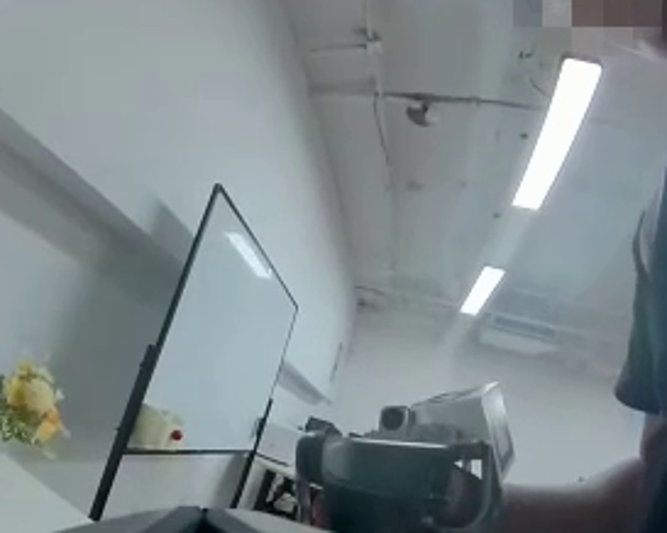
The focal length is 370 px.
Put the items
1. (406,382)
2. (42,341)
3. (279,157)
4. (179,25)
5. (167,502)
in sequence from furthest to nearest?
(406,382) > (279,157) > (167,502) > (179,25) > (42,341)

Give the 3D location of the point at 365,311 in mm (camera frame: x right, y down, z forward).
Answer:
(474, 651, 5580)

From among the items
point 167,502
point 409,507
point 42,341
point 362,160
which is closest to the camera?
point 409,507

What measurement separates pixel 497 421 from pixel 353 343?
518.3 cm

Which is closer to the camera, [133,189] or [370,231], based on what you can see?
[133,189]

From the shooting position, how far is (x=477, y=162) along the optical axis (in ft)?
9.914

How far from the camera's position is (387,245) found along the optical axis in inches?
165.70

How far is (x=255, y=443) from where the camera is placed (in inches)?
74.10

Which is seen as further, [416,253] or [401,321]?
[401,321]

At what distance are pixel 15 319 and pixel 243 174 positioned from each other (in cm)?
116.6

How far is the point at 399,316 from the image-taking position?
5501 millimetres

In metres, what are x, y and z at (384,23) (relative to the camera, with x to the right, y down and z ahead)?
(0.366, -1.382, 2.081)

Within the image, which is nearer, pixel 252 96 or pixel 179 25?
pixel 179 25

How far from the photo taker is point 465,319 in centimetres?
537.5

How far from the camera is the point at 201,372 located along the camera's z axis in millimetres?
1194

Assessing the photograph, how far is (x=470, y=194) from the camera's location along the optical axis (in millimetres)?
3388

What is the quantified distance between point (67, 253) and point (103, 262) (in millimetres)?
157

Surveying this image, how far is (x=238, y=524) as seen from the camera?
0.084 m

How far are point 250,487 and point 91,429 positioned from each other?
7.118 ft

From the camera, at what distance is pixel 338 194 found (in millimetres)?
3518

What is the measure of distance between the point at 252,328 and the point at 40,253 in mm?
971

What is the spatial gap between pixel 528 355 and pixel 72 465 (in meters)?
5.512

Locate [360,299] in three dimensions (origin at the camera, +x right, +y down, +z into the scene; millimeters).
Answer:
(394, 470, 5533)
